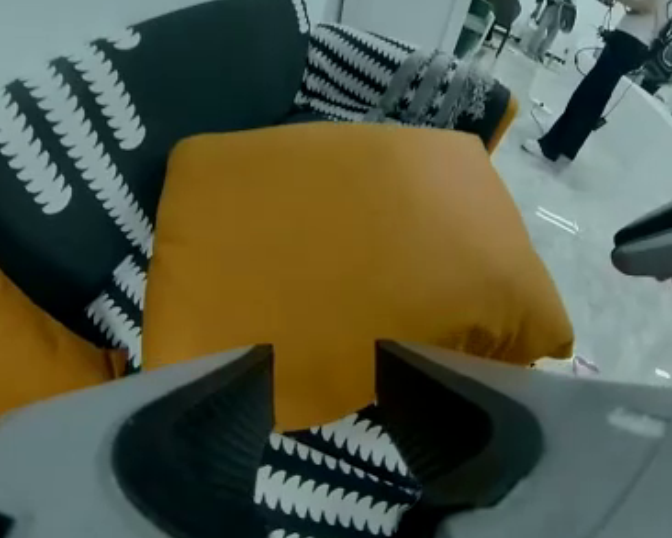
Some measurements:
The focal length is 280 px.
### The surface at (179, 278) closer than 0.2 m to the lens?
no

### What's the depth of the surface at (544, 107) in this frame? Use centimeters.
182.6 cm, roughly.

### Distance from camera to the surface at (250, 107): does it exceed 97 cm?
no

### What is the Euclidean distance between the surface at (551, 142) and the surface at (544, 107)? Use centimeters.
My estimate is 94.2 cm.

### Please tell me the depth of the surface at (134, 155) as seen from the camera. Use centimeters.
Estimated at 32.6 cm.

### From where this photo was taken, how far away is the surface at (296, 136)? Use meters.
Approximately 0.316 m.

